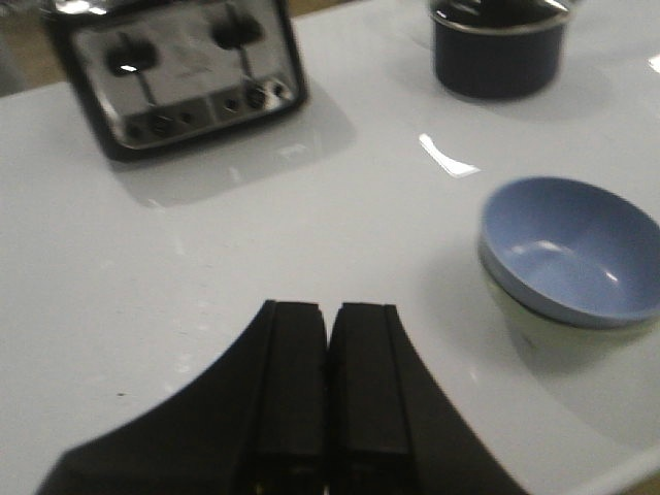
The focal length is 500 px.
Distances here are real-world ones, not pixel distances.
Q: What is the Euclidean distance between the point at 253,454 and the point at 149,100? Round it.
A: Approximately 57 centimeters.
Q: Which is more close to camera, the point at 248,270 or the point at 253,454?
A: The point at 253,454.
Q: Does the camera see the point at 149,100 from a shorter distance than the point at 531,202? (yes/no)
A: No.
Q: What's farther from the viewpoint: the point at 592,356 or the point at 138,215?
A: The point at 138,215.
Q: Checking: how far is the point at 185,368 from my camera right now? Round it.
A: Approximately 40 centimeters.
